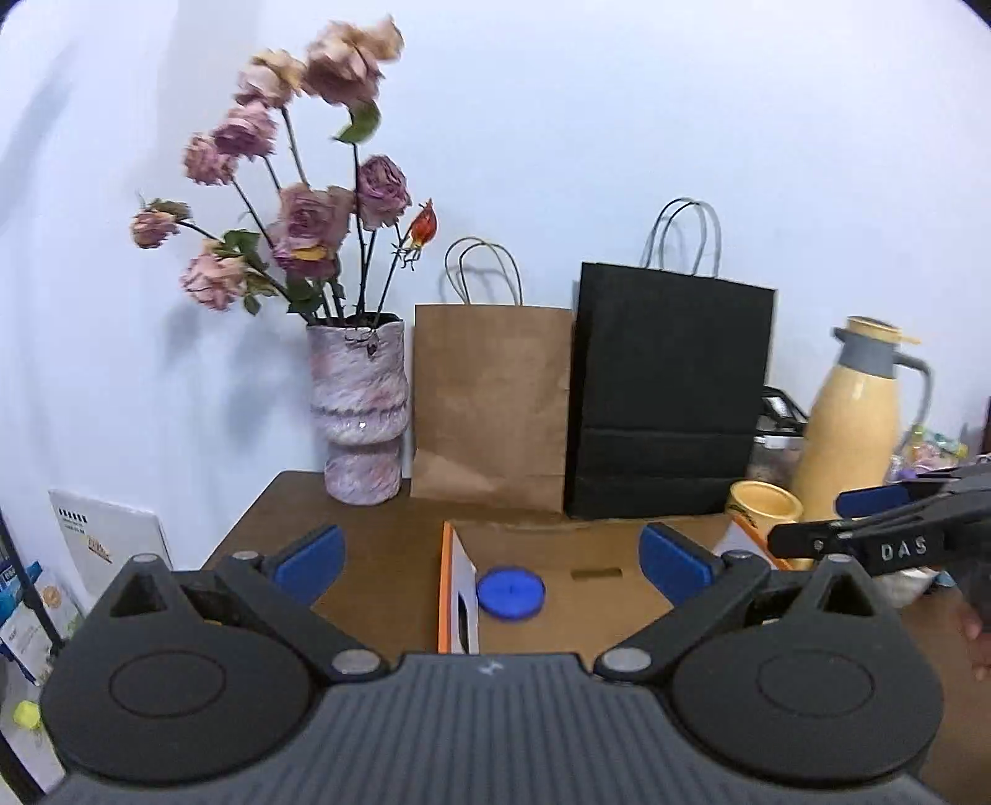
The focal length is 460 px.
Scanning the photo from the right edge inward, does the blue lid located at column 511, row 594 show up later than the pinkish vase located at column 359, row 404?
no

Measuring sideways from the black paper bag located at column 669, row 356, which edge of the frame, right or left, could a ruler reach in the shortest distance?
right

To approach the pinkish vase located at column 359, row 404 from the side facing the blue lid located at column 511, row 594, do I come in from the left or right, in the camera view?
right

